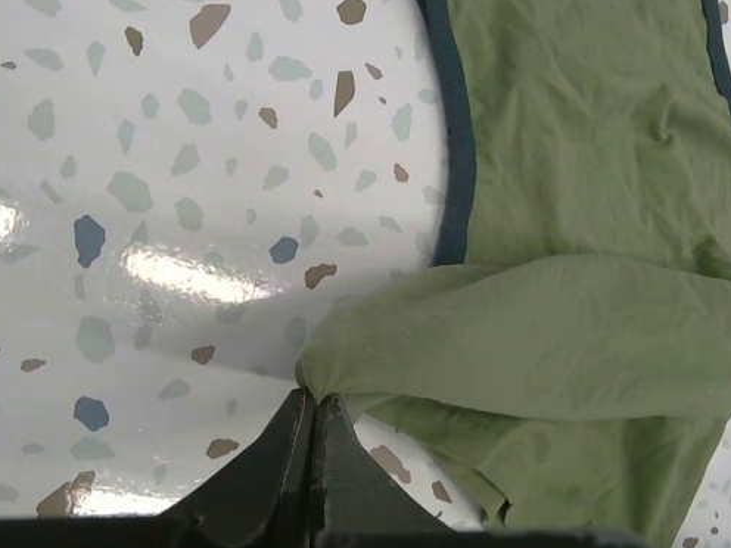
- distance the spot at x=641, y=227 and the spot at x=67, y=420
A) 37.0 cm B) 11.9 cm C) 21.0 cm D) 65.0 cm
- A
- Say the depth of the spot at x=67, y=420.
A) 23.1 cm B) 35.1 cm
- A
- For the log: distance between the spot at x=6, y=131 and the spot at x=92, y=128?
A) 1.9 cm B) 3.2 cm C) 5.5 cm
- B
